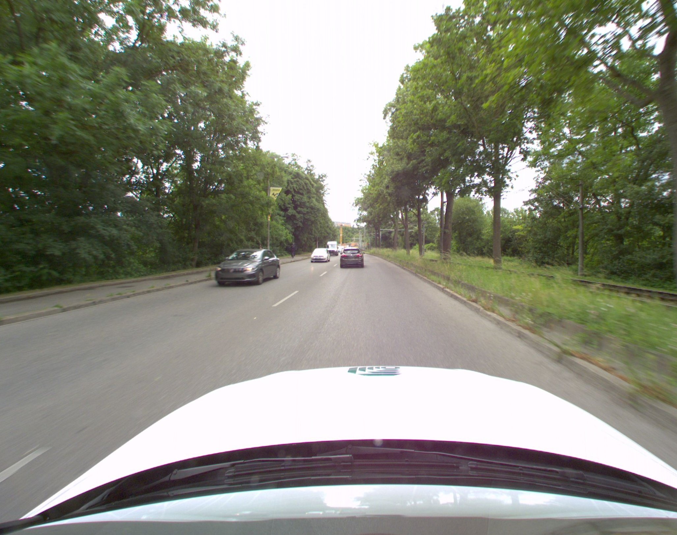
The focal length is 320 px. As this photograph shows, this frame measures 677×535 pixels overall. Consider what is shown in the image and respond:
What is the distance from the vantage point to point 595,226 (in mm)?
25042

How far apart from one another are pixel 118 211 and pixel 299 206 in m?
35.7

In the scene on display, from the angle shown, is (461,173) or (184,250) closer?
(461,173)

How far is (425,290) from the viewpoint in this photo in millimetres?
10627

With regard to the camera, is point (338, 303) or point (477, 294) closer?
point (477, 294)

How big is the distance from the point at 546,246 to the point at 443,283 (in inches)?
1090

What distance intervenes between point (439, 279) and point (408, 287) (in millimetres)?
1196

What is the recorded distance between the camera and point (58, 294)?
10.7 meters

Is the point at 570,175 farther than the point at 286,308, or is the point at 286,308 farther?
the point at 570,175

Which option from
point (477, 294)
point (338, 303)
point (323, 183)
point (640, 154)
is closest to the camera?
point (477, 294)

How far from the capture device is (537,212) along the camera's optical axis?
3404 centimetres

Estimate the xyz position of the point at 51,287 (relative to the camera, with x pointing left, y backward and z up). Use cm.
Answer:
(936, -1162, -61)

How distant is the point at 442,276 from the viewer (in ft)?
40.9

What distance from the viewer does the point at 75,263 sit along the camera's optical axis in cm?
1285

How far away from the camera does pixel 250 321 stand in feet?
22.8

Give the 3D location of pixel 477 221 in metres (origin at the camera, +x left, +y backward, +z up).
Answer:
(-21.47, -46.62, 6.84)

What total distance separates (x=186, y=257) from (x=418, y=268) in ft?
49.4

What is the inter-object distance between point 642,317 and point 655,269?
20.4 metres

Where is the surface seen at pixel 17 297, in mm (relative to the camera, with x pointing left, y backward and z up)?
(9009, -10124, -791)

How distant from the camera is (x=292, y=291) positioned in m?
11.4

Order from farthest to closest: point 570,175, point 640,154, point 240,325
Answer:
point 570,175
point 640,154
point 240,325

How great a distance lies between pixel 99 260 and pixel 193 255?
8.49 m

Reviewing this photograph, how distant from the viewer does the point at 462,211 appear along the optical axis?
154 ft
